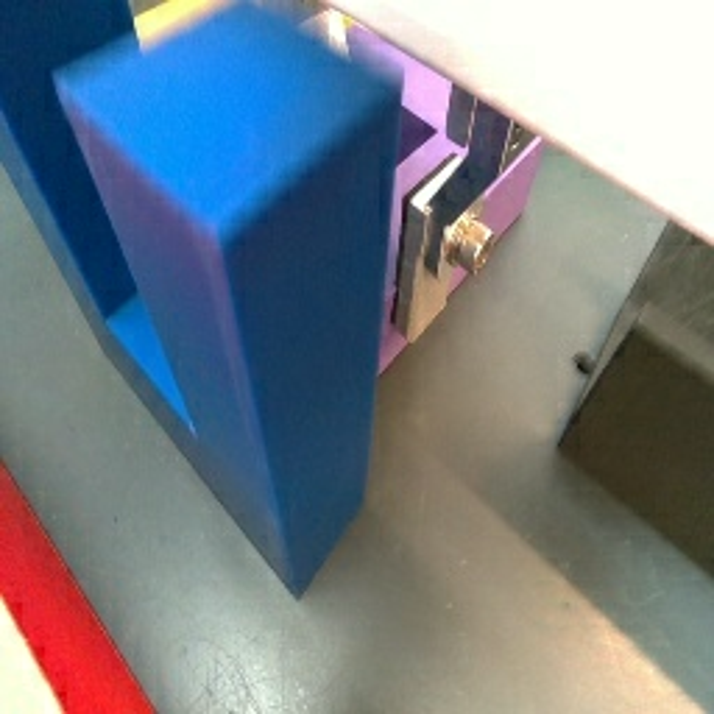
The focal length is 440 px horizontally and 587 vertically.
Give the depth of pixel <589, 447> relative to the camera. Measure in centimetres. 13.4 cm
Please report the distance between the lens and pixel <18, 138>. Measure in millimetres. 85 mm
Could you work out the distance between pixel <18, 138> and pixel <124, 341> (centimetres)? 4.3 cm
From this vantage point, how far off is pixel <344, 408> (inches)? 3.4 in
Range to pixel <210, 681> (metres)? 0.112 m
